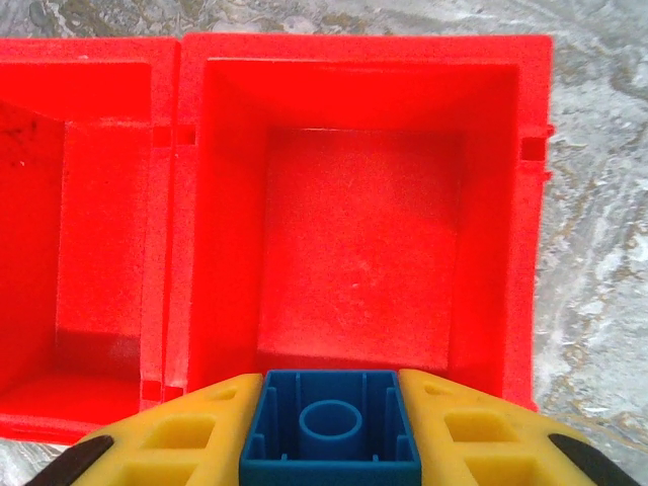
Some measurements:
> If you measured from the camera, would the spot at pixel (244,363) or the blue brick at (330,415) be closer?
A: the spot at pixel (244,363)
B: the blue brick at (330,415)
B: the blue brick at (330,415)
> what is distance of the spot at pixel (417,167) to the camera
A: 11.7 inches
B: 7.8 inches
B: 7.8 inches
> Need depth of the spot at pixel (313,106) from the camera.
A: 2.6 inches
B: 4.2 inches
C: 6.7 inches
C: 6.7 inches
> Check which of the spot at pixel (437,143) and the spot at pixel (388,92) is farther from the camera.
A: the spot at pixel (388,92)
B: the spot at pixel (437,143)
B: the spot at pixel (437,143)
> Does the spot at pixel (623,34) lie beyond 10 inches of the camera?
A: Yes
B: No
B: No
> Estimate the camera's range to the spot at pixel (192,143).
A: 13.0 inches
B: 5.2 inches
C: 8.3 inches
B: 5.2 inches
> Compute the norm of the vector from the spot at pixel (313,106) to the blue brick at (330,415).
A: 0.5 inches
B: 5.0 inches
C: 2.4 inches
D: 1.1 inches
B: 5.0 inches
